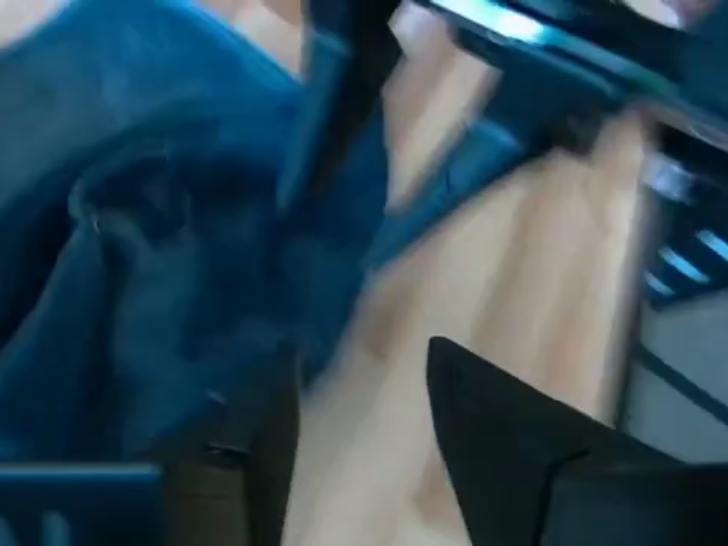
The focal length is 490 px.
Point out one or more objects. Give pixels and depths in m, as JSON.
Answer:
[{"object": "hat", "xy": [128, 260], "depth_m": 0.201}]

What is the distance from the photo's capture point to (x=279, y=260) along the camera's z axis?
23.4cm

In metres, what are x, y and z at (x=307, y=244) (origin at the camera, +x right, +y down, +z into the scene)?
(-0.028, -0.014, 0.241)

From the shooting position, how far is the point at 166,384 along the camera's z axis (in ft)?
0.64

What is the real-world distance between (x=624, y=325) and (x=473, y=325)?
11.8 cm

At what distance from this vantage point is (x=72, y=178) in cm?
20.0

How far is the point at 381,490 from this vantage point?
0.738 ft

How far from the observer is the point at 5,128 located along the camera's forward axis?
197 millimetres

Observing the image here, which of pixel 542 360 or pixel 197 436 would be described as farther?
pixel 542 360

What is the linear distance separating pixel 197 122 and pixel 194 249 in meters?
0.06

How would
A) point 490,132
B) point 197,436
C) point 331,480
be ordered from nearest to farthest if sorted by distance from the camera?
point 197,436 < point 490,132 < point 331,480

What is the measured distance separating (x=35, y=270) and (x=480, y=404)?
183 millimetres

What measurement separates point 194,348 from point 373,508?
108 millimetres

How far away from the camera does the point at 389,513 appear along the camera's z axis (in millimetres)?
223

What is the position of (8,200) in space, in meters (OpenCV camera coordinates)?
(-0.145, -0.029, 0.188)

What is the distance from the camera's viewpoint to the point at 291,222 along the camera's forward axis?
241 mm

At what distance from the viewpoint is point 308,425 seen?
222 mm
